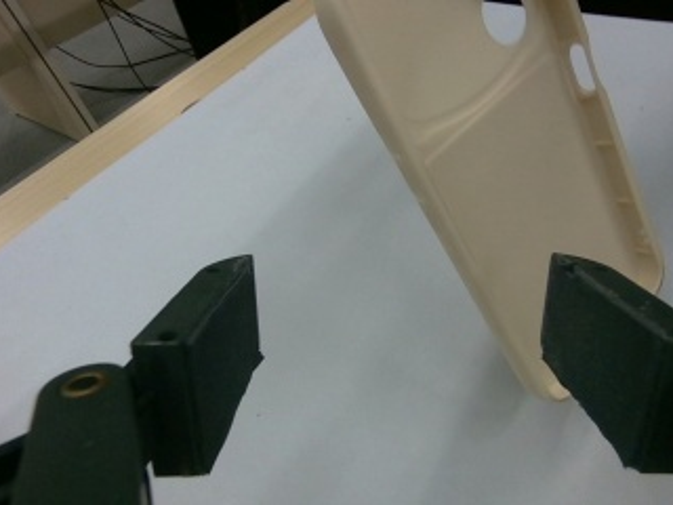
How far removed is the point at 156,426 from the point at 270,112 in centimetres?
34.8

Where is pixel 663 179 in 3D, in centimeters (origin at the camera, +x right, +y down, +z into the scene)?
(20.3, -4.5, 26.9)

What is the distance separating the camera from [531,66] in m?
0.172

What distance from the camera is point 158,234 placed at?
0.310 m

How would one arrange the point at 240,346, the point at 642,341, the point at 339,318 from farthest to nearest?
1. the point at 339,318
2. the point at 240,346
3. the point at 642,341

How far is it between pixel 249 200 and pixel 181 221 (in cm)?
4.7

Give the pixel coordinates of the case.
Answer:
(507, 158)

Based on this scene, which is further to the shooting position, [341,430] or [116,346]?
[116,346]

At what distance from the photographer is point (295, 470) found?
0.650 ft

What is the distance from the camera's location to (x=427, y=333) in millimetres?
230

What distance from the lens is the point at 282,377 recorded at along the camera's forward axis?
0.227 meters

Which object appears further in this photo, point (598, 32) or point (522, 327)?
point (598, 32)

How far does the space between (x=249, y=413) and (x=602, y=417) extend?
0.172 meters

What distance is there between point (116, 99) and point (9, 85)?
0.334 metres

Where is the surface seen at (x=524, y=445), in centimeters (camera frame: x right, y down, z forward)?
(8.0, 8.2, 18.9)

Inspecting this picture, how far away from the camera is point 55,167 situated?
0.423 m

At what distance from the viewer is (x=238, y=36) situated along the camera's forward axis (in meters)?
0.540

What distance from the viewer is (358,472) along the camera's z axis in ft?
0.636
